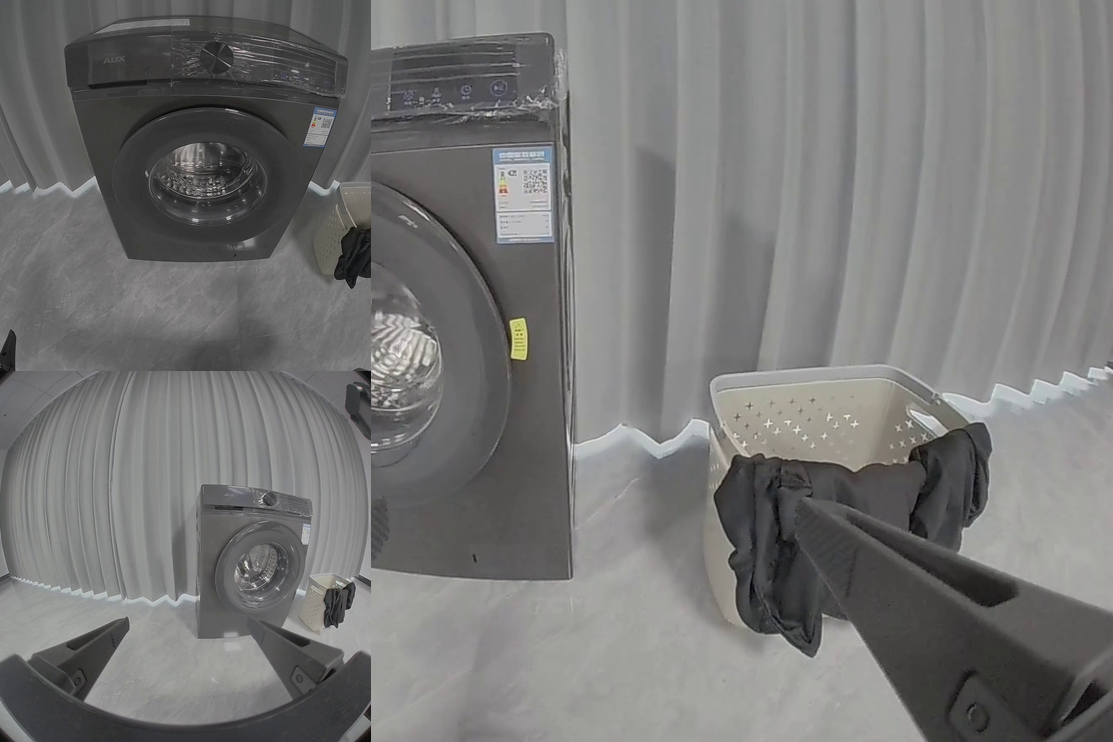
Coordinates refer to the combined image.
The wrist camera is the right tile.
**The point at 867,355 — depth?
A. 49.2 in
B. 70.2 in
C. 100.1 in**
A.

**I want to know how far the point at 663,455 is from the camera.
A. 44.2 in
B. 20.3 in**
A.

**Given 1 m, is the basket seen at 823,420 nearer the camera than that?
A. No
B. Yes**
B.

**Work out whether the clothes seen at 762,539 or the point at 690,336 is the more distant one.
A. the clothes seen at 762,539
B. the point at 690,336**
B.

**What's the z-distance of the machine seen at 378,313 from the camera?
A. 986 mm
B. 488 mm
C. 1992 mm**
B.

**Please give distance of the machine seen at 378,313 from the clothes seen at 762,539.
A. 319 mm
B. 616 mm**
B.

